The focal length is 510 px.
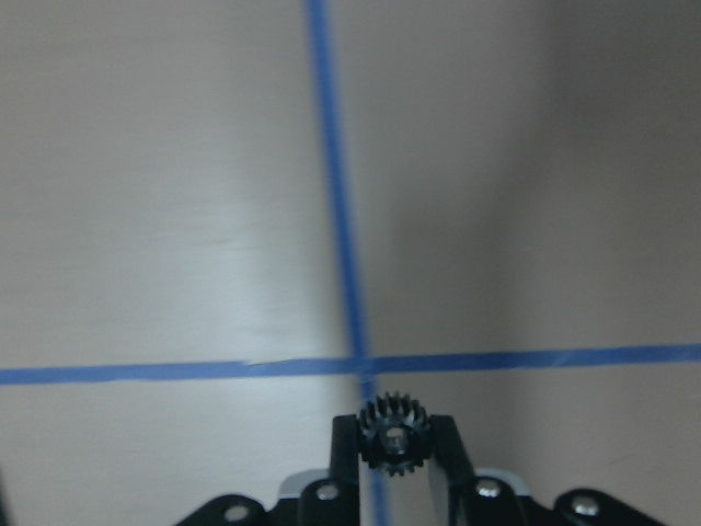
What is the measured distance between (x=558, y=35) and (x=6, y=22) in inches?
10.75

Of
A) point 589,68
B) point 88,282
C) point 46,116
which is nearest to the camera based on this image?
point 589,68

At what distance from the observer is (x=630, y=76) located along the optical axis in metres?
0.239

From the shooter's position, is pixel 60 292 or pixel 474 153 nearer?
pixel 474 153

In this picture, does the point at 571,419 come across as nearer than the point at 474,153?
No

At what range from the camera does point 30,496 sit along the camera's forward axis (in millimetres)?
328

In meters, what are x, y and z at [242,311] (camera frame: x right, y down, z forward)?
(-0.062, 0.026, 0.284)

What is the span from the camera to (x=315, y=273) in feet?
0.904

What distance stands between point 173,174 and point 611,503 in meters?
0.241

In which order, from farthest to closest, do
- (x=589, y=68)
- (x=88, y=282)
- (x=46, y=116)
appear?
(x=88, y=282) → (x=46, y=116) → (x=589, y=68)

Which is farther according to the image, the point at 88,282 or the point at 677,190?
the point at 88,282

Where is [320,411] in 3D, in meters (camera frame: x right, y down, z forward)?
(-0.019, 0.085, 0.296)

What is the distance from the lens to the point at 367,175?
0.260m

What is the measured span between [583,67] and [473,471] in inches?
8.00

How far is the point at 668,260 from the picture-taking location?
0.851ft

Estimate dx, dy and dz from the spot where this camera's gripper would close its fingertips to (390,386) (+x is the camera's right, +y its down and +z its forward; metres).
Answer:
(0.009, 0.011, 0.127)

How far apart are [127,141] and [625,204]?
0.257 m

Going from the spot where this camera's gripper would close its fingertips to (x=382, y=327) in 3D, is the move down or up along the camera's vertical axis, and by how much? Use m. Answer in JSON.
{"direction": "up", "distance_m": 0.023}

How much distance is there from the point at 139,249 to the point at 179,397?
9.1cm

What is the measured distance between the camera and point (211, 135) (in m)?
0.262

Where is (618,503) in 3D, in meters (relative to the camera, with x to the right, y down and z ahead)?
(0.055, 0.049, 0.105)

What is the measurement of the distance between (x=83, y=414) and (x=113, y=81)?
19.6cm

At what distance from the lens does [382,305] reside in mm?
277

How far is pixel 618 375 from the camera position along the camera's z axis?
276mm

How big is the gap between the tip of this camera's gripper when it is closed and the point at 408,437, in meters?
0.020

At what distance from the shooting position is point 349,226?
267 millimetres

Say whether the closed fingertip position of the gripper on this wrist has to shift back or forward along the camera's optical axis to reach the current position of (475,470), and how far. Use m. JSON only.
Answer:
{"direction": "back", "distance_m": 0.037}
